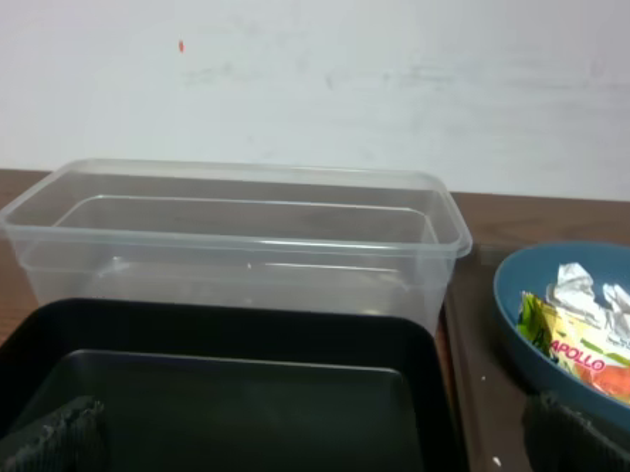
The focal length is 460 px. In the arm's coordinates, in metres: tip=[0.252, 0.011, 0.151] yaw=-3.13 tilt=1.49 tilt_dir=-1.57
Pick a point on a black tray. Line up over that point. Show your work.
Black tray: pixel (277, 410)
Going straight down, the gripper lands: below the picture
Offset right in the picture ≈ -0.014 m
Offset up in the picture ≈ 0.138 m
Picture right, in the arm's axes = (cos(yaw), sin(yaw)) = (cos(-3.13), sin(-3.13)) = (-1.000, -0.012)
Picture up, in the arm's axes = (-sin(yaw), cos(yaw)) = (0.012, -1.000)
Move = offset right × picture right + offset up × picture up = -0.014 × (-1.000, -0.012) + 0.138 × (0.012, -1.000) = (0.016, -0.138) m
Goal = tip + move = (0.252, 0.011) + (0.016, -0.138) = (0.268, -0.127) m
Distance to move = √(0.016² + (-0.138)²) = 0.139 m
Already lined up (within 0.02 m)? 0.139 ≥ 0.02, so no
